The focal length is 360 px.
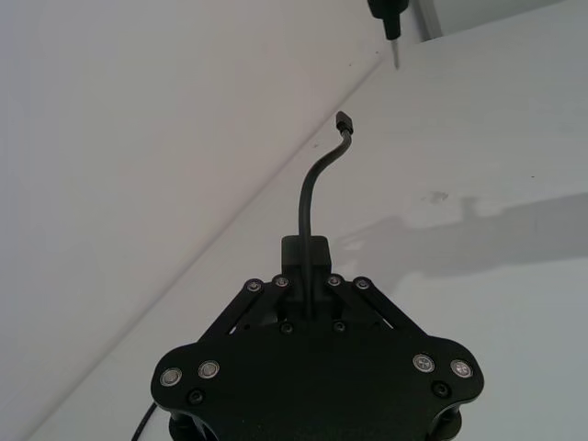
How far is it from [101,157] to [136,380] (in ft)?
0.88

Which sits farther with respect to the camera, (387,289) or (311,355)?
(387,289)

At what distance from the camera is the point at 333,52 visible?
71.6 centimetres

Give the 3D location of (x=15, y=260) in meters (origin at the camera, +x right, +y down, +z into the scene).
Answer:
(-0.312, 0.040, 0.400)

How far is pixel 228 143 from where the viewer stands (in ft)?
1.88

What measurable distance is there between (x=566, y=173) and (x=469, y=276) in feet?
0.44

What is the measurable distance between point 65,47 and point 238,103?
241mm

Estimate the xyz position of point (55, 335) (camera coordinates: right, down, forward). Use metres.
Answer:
(-0.293, 0.136, 0.439)

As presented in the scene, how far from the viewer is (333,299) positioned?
5.65 inches

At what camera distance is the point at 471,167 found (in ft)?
1.25

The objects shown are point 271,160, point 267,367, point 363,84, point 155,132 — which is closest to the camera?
point 267,367

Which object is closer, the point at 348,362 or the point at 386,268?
the point at 348,362

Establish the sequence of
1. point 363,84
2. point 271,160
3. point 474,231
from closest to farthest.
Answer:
point 474,231 → point 271,160 → point 363,84

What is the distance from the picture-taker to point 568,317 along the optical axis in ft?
0.75

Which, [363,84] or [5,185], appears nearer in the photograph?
[5,185]

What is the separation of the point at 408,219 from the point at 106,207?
0.37m

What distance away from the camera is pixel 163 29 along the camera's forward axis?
1.580 ft

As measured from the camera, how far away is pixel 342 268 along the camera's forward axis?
0.37 meters

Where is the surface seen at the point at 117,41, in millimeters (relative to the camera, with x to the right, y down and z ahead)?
(-220, -227, 444)

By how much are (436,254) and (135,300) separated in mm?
401

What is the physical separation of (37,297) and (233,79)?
402mm

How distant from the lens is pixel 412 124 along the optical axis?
51.5 cm

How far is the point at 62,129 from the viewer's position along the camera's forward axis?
0.42 meters
